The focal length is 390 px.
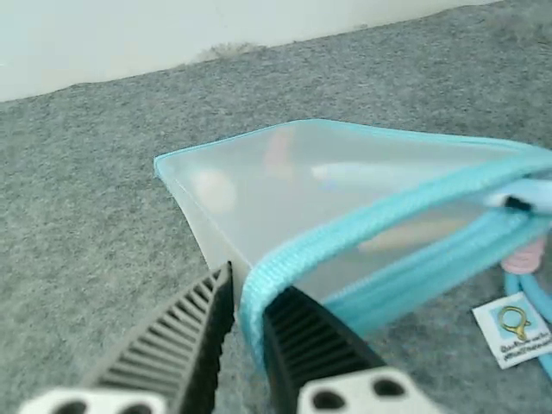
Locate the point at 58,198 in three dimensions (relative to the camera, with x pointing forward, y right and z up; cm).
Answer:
(26.8, -14.9, 0.8)

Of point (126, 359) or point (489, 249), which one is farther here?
point (489, 249)

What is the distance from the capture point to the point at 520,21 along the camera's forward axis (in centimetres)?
33.8

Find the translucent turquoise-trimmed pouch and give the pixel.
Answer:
[285, 185]

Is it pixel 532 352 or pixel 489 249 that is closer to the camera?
pixel 489 249

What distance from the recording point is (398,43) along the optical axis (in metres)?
0.344

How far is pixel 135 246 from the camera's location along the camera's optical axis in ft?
0.776

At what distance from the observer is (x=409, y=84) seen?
30.6 cm

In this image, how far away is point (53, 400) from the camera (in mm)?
71

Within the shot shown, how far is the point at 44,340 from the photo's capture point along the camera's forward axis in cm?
20.6

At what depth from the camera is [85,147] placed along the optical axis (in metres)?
0.297

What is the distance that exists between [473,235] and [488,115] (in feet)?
0.643

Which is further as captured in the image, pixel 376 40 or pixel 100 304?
pixel 376 40

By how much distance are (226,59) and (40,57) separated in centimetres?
16.1

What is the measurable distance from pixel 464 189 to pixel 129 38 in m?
0.340

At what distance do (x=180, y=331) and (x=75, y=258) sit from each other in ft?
0.572

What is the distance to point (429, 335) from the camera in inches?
7.25

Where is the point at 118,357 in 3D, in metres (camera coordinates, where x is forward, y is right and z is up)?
(0.082, -0.033, -0.031)
